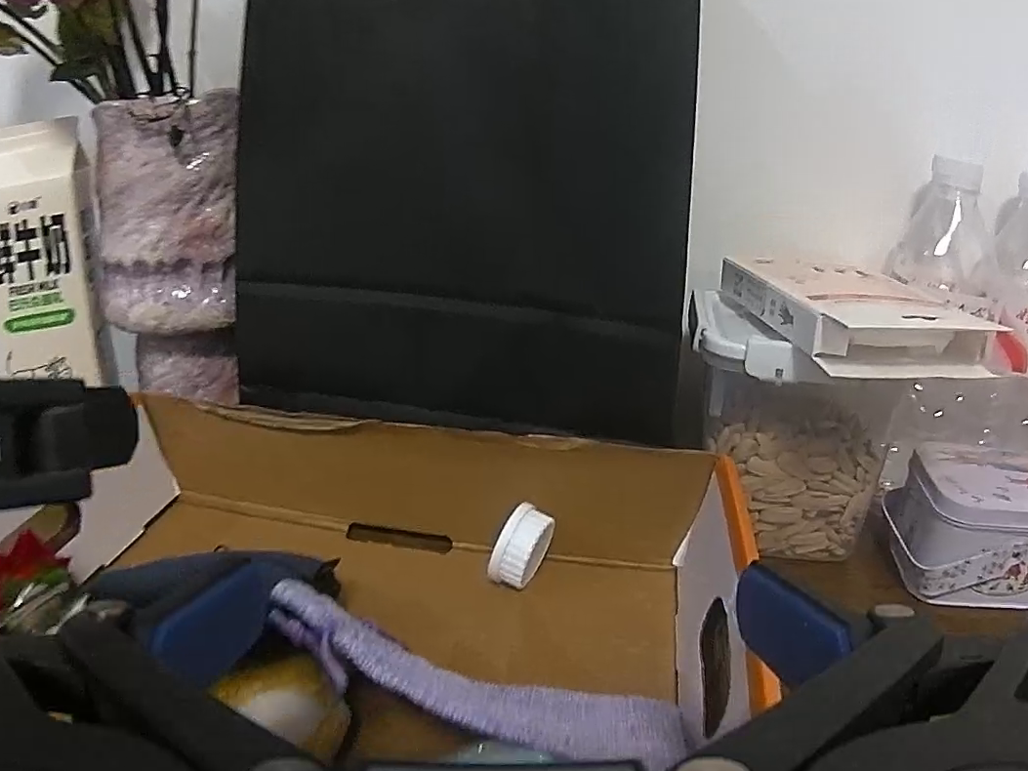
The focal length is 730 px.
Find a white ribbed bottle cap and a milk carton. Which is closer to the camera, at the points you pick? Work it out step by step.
White ribbed bottle cap: pixel (519, 550), depth ≈ 32.9 cm
Milk carton: pixel (31, 189), depth ≈ 36.6 cm
Compare the depths: 32.9 < 36.6
Answer: white ribbed bottle cap
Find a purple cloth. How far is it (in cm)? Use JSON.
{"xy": [596, 722], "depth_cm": 24.8}
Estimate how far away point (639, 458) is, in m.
0.339
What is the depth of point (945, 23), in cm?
33.9
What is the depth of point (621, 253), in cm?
33.1
